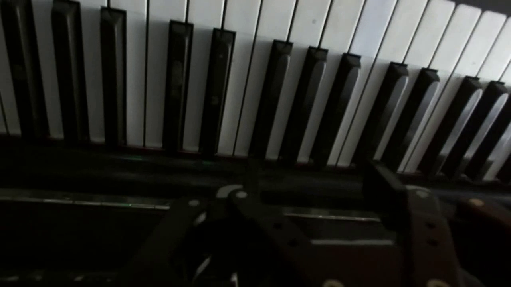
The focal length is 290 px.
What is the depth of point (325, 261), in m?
0.076
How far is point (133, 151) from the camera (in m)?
0.220
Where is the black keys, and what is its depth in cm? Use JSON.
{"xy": [179, 81], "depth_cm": 19.9}
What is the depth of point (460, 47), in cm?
22.5
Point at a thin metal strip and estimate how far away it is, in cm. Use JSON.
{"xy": [87, 203], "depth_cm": 19.1}
